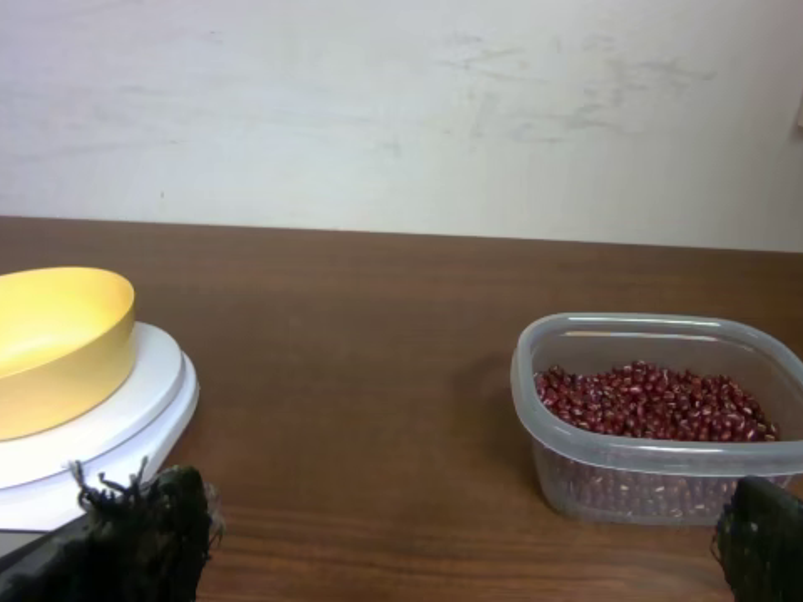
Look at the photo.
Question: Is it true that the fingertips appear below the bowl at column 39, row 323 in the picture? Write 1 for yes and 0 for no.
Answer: 1

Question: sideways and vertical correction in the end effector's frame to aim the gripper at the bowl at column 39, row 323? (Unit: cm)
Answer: left 27.4 cm, down 8.3 cm

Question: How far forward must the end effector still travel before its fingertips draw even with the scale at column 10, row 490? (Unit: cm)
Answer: 12.9 cm

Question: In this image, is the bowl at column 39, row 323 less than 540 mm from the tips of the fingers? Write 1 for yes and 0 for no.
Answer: 1

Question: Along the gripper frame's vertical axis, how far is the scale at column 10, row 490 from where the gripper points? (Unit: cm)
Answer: down 12.5 cm

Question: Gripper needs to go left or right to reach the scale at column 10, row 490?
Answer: left

